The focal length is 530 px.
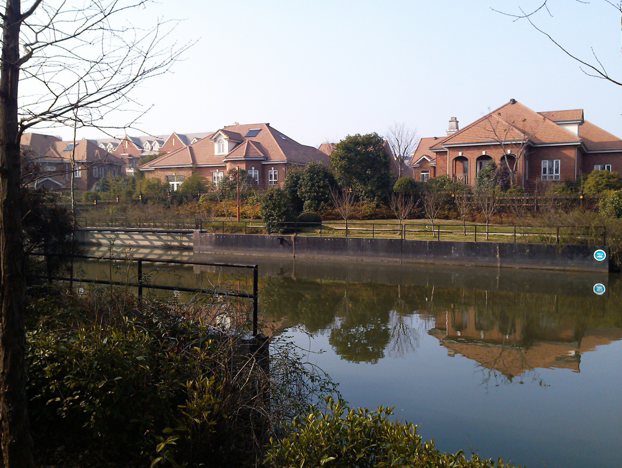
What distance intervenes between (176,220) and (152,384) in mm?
30425

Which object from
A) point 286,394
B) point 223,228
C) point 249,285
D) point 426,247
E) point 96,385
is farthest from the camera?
point 223,228

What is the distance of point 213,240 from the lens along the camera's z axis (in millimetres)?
27900

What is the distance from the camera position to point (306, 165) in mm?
36119

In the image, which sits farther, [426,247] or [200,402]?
[426,247]

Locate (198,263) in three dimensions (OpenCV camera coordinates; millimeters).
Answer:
(-1219, 318, 5745)

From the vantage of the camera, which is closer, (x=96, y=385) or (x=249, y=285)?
(x=96, y=385)

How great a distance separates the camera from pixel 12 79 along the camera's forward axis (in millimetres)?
3143

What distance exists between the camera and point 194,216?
35259 mm

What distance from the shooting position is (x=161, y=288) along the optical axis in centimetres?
554

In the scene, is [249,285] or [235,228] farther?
[235,228]

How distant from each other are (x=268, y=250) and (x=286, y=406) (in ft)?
72.8

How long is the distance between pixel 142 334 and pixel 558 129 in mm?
37538

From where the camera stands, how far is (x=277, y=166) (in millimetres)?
45066

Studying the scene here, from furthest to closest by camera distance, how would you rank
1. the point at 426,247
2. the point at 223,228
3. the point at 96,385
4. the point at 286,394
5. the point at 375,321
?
the point at 223,228
the point at 426,247
the point at 375,321
the point at 286,394
the point at 96,385

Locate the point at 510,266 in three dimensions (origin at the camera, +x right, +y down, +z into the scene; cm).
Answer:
(789, 128, 2090)

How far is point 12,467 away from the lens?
3.01 metres

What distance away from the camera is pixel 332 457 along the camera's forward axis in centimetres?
322

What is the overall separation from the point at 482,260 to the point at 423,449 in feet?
63.6

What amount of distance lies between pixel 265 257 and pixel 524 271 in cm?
1200

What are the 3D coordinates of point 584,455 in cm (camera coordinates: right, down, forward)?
(277, 225, 532)

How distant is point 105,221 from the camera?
3472 cm

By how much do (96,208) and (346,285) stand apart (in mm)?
26882
